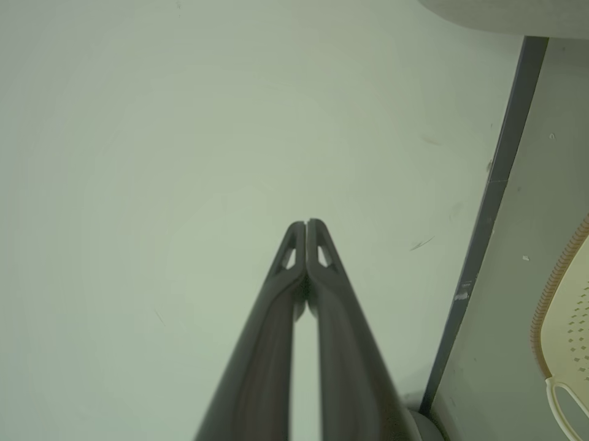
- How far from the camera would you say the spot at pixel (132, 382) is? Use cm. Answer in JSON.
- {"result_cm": 72.5}
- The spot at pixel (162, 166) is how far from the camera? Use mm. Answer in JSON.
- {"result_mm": 498}
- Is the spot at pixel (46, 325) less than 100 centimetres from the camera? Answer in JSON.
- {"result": true}
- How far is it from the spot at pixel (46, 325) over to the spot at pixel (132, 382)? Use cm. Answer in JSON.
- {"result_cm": 25.6}
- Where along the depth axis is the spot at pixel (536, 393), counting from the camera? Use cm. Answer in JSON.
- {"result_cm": 55.5}
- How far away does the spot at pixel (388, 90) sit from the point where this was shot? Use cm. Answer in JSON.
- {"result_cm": 49.6}
